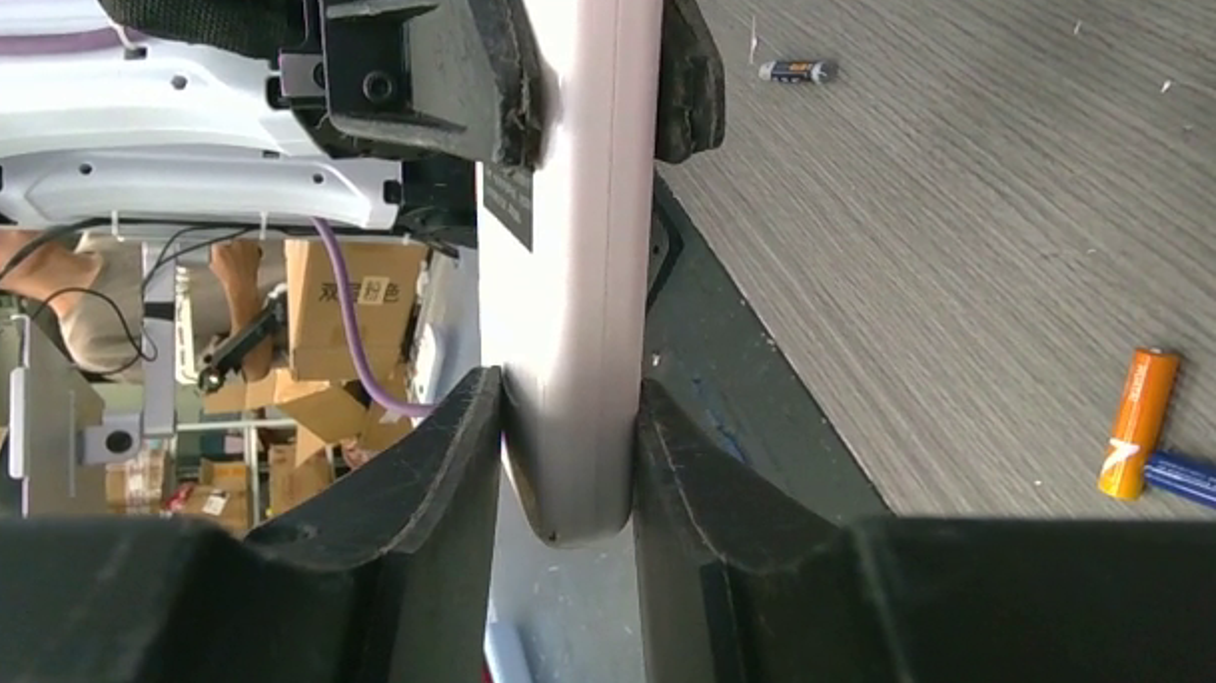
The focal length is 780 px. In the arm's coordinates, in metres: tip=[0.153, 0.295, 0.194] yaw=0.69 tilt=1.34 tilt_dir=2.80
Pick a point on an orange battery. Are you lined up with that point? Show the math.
Orange battery: pixel (1135, 420)
Going straight down, the gripper lands at: (1116, 386)
Offset right in the picture ≈ 0.004 m
Offset up in the picture ≈ -0.009 m
Picture right, in the arm's axes = (cos(yaw), sin(yaw)) = (cos(0.69), sin(0.69)) = (0.771, 0.637)
Picture up, in the arm's axes = (-sin(yaw), cos(yaw)) = (-0.637, 0.771)
Move = offset right · picture right + offset up · picture up = 0.004 · (0.771, 0.637) + (-0.009) · (-0.637, 0.771) = (0.009, -0.004) m
New position = tip + move = (0.153, 0.295) + (0.009, -0.004) = (0.162, 0.291) m
Length of the move = √(0.009² + (-0.004)²) = 0.010 m
Lined up (within 0.02 m)? 0.010 < 0.02, so yes
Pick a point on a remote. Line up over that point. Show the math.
Remote: pixel (588, 170)
Going straight down, the gripper lands at: (1116, 386)
Offset right in the picture ≈ 0.053 m (as if seen from straight overhead; perspective puts the point's pixel left of the landing spot)
Offset up in the picture ≈ 0.026 m
Picture right, in the arm's axes = (cos(yaw), sin(yaw)) = (cos(0.69), sin(0.69)) = (0.771, 0.637)
Picture up, in the arm's axes = (-sin(yaw), cos(yaw)) = (-0.637, 0.771)
Move = offset right · picture right + offset up · picture up = 0.053 · (0.771, 0.637) + 0.026 · (-0.637, 0.771) = (0.024, 0.054) m
New position = tip + move = (0.153, 0.295) + (0.024, 0.054) = (0.177, 0.349) m
Length of the move = √(0.024² + 0.054²) = 0.059 m
Lined up before moving (within 0.02 m)? 0.059 ≥ 0.02, so no
